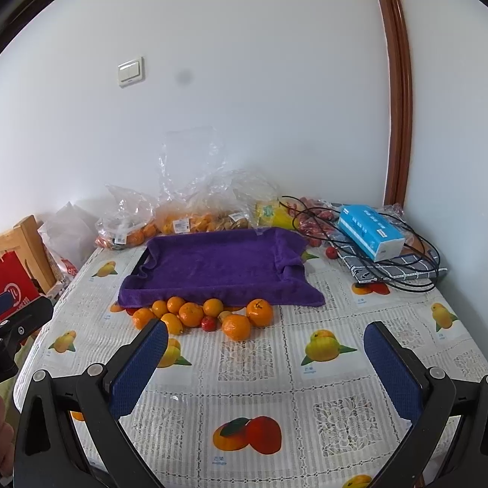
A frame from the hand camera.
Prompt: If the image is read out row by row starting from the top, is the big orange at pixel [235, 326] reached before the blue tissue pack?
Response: no

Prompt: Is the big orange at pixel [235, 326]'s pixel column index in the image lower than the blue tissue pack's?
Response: yes

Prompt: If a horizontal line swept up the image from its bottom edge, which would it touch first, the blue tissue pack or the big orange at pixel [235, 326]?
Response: the big orange

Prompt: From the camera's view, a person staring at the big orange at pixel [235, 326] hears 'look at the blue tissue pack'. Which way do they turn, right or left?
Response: right

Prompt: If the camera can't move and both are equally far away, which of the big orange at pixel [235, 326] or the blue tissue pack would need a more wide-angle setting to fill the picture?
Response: the blue tissue pack

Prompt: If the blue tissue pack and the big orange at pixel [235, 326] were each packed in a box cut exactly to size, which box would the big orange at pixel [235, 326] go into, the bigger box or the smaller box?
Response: the smaller box

